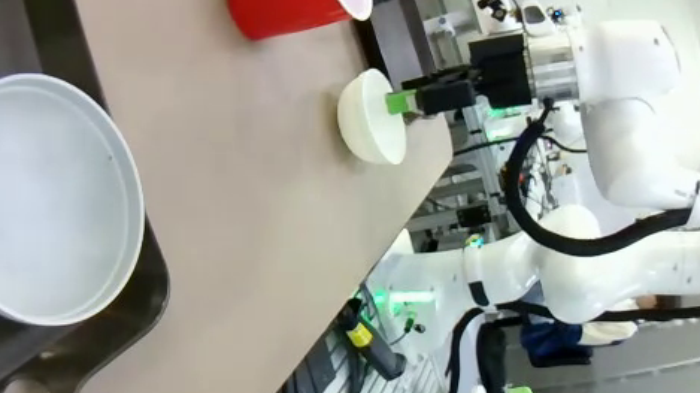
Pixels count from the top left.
End to end, the bowl at column 376, row 136 spans about 0.106 metres.
